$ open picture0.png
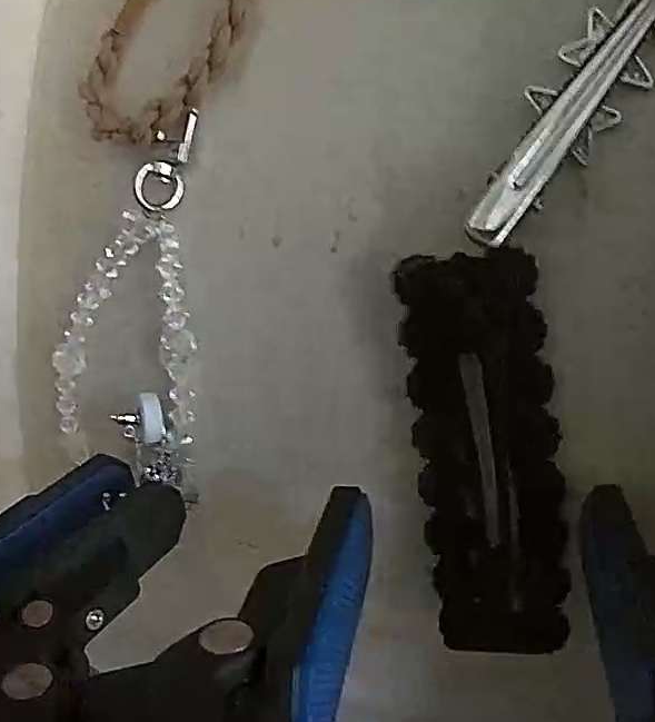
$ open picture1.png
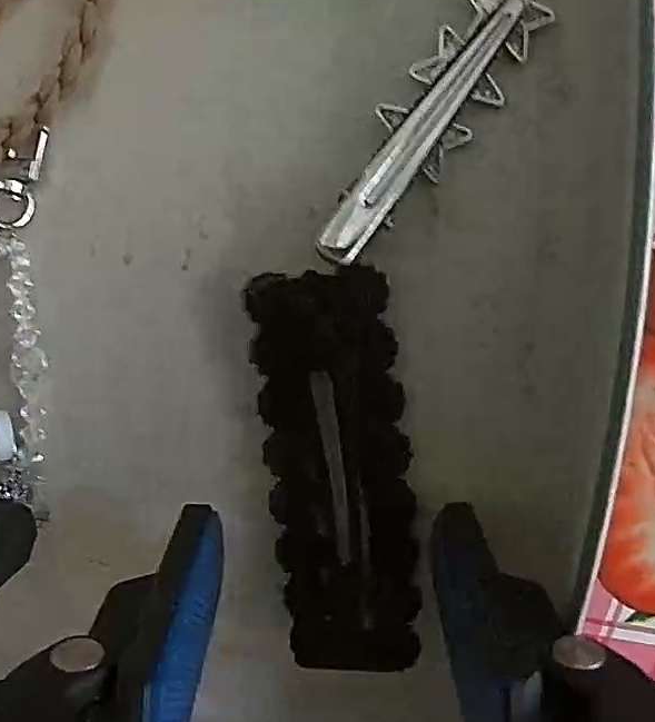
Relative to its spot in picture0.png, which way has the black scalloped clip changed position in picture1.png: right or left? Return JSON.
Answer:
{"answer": "left"}
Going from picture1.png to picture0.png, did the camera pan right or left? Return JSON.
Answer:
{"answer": "left"}
